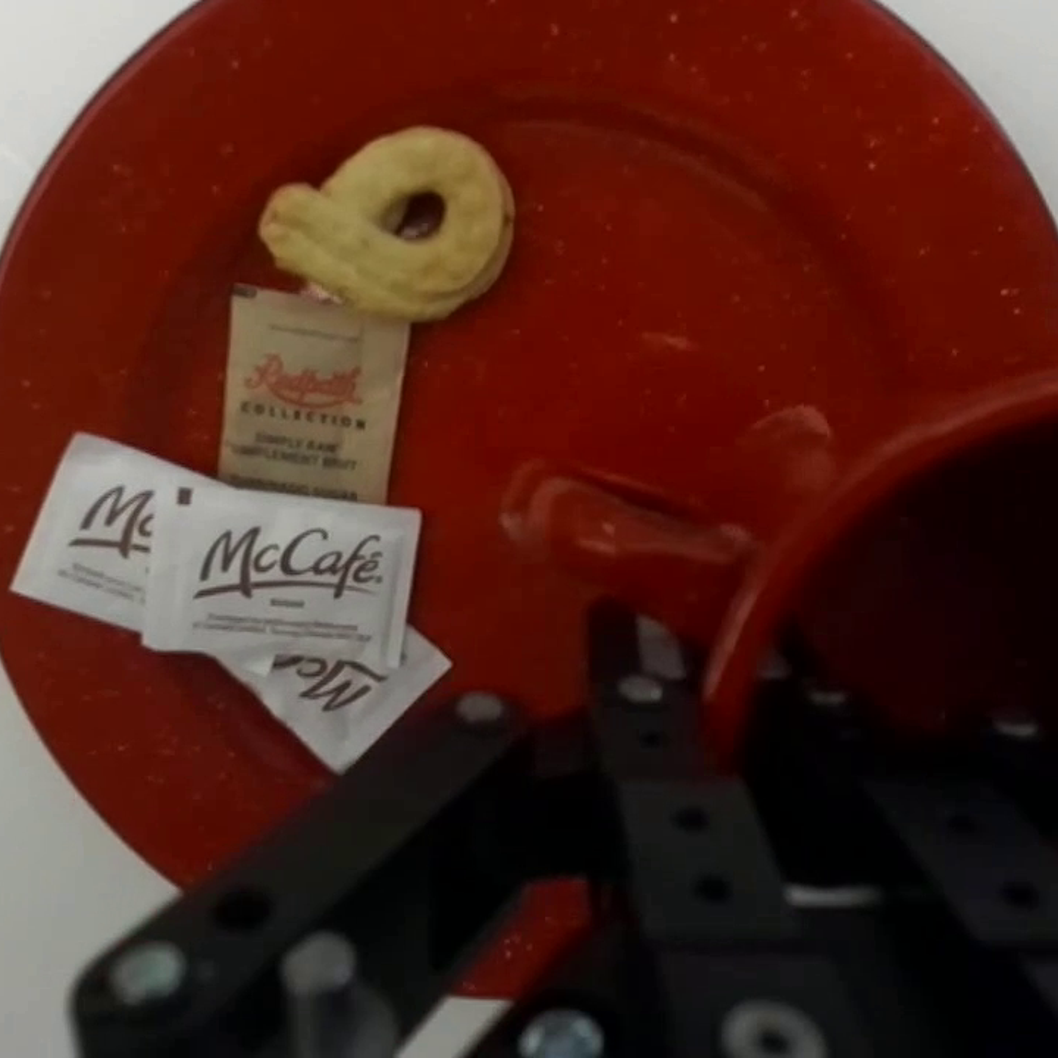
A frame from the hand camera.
(1) To set a sponge in the opposite half of the image from the part of the red plate at pixel x=791, y=252, should the robot put it in the right or left half?
Solution: left
(2) Would panning the wrist camera slightly left bring the brown packet at pixel x=315, y=354 nearer the image centre?
Solution: yes
